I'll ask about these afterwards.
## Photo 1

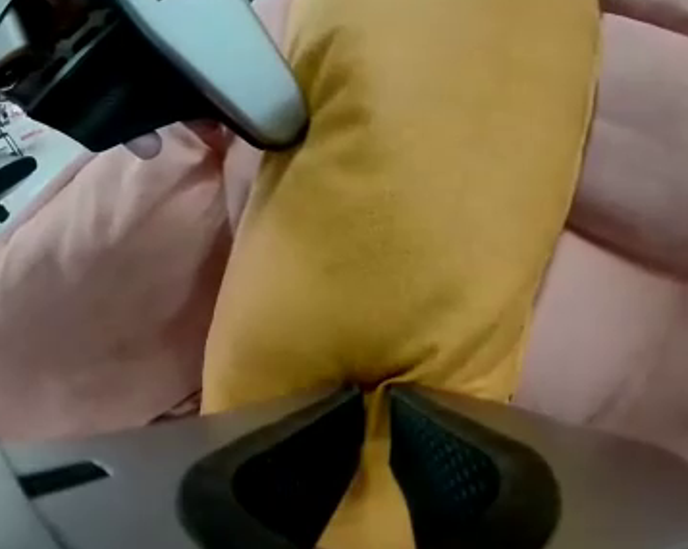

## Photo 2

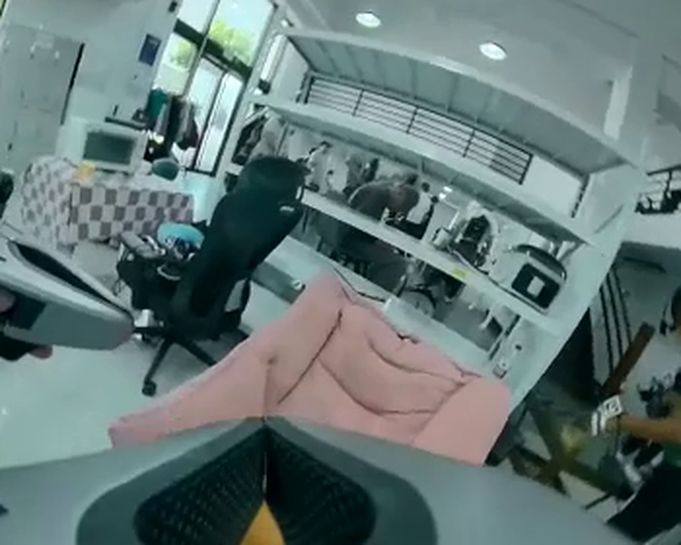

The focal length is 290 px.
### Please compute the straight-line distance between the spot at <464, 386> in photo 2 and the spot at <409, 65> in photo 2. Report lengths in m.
1.403 metres

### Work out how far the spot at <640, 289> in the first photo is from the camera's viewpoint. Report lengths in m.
0.123 metres

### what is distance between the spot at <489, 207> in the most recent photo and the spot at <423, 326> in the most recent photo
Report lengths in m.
0.800 metres

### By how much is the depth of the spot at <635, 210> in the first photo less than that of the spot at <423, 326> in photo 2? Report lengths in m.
1.567 metres

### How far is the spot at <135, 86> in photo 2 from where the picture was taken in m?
3.239 metres

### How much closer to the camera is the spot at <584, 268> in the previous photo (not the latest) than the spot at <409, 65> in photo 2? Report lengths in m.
1.153 metres

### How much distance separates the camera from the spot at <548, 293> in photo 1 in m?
0.158 metres

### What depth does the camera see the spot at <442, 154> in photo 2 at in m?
1.239 metres

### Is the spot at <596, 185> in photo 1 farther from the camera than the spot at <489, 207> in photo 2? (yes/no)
no

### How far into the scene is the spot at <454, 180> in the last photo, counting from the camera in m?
1.626 metres

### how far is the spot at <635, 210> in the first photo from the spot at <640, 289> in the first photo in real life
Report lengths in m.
0.051 metres

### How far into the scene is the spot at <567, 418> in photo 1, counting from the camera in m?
0.139 metres

